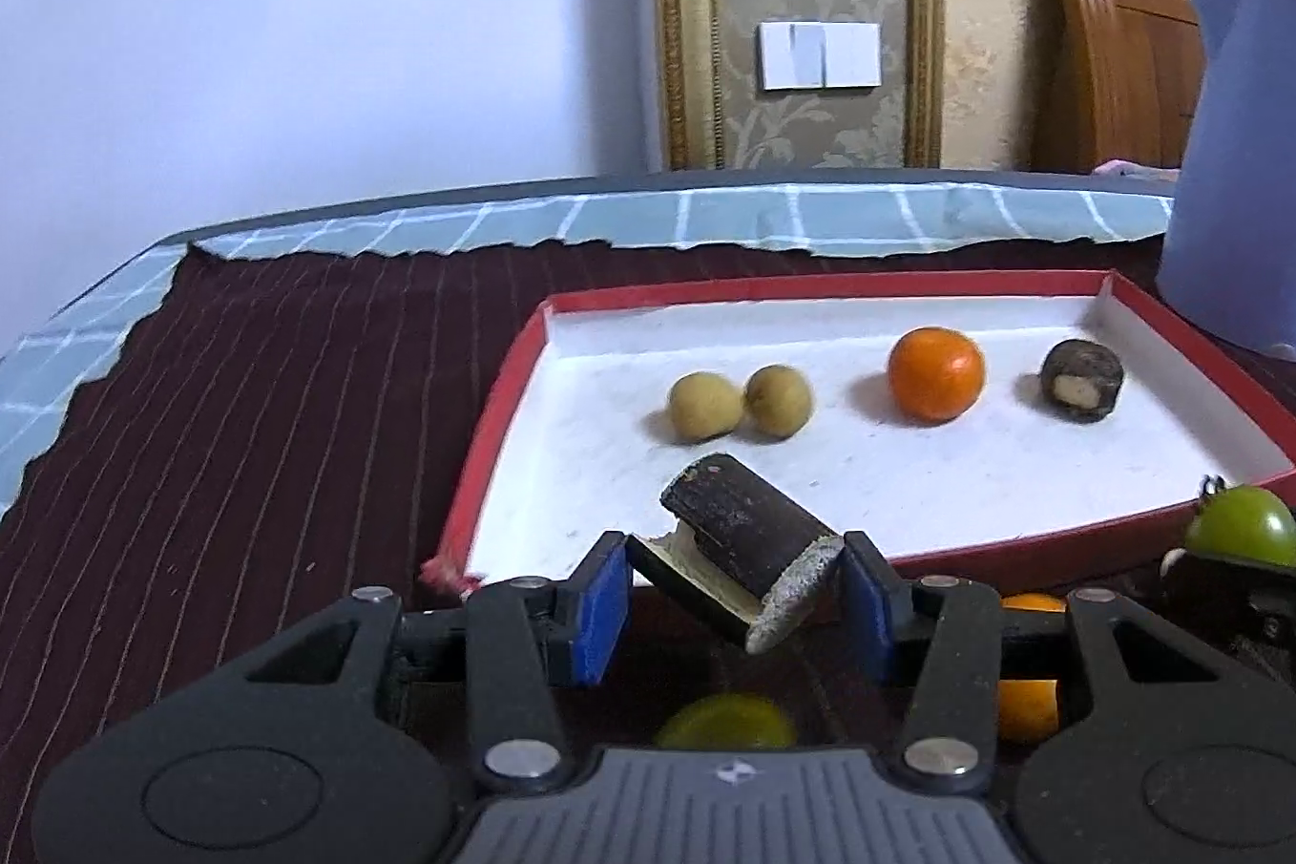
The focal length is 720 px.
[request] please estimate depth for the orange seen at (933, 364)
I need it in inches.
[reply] 11.4 in
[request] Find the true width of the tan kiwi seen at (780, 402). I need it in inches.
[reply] 1.1 in
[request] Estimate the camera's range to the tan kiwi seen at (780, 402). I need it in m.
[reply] 0.286 m
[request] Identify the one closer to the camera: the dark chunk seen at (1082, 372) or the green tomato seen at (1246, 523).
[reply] The green tomato
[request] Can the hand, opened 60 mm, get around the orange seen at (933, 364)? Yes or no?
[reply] Yes
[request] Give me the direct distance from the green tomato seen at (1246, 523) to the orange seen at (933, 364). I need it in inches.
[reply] 6.3 in
